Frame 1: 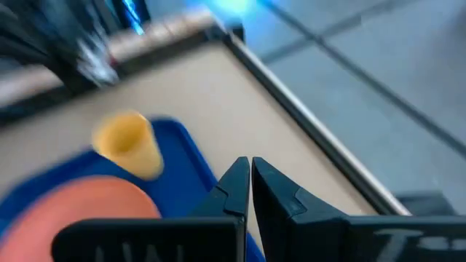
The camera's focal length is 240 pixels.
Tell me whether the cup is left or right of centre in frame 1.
left

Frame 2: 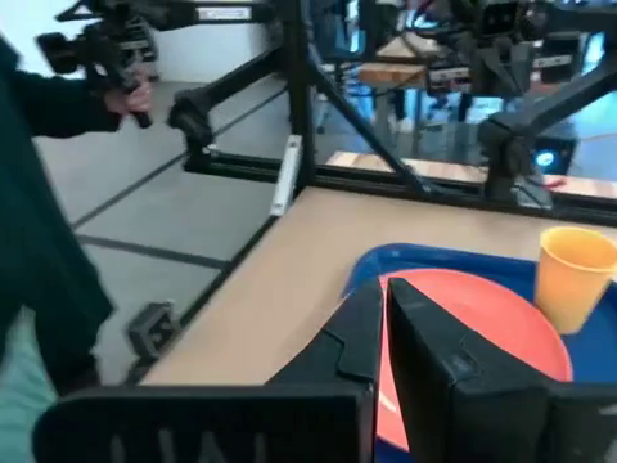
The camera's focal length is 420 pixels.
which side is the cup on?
right

